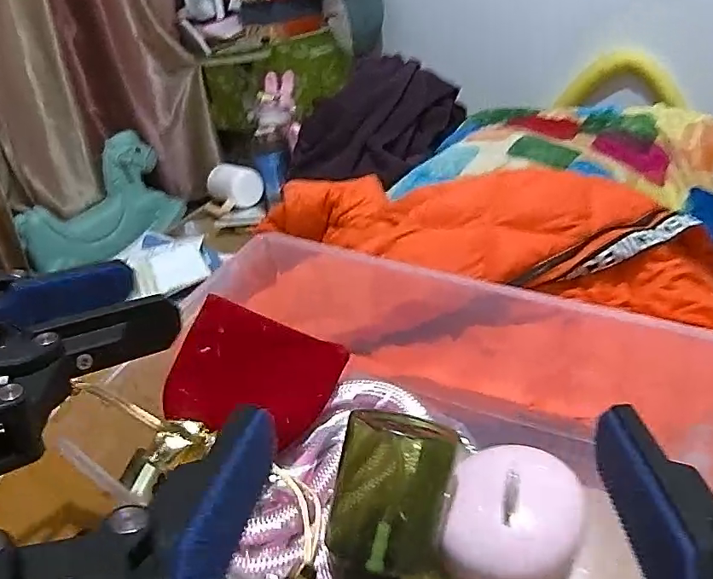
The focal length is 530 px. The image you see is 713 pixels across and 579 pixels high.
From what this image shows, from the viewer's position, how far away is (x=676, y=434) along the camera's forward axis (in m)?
0.213

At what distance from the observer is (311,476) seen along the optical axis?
0.726 ft

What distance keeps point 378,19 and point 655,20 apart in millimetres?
902

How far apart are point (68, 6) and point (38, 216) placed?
2.377ft

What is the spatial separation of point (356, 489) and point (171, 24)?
1.960 metres

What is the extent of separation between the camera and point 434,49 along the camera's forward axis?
5.603ft

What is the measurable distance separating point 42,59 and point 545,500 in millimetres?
1894

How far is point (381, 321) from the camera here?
0.903 ft

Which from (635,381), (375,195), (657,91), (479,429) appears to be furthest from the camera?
(657,91)

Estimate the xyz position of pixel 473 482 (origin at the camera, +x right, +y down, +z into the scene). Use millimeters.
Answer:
(43, 73, 187)

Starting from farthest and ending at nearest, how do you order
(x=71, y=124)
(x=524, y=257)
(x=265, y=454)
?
(x=71, y=124), (x=524, y=257), (x=265, y=454)

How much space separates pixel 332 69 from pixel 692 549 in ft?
6.009

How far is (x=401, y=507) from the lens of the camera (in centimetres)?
16.2

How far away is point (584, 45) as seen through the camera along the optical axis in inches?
55.82

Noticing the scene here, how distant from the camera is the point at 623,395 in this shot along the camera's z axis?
0.218 metres

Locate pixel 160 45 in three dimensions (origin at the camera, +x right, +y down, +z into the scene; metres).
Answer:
(-0.730, -0.860, 1.663)

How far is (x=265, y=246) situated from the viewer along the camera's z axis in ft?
0.951

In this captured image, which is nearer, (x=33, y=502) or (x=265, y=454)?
(x=265, y=454)

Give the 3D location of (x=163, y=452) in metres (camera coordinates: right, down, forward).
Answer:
(-0.087, 0.071, 0.214)

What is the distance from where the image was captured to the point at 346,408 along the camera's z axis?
0.804 feet

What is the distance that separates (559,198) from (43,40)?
1778 millimetres

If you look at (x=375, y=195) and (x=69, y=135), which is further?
(x=69, y=135)

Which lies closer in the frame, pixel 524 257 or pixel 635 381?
pixel 635 381
